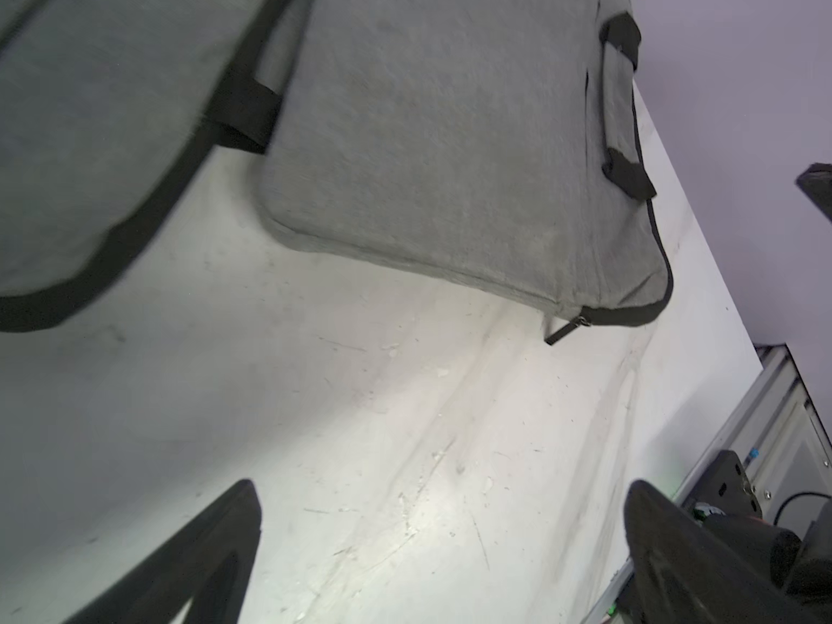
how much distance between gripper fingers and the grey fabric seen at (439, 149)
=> approx 7.6 inches
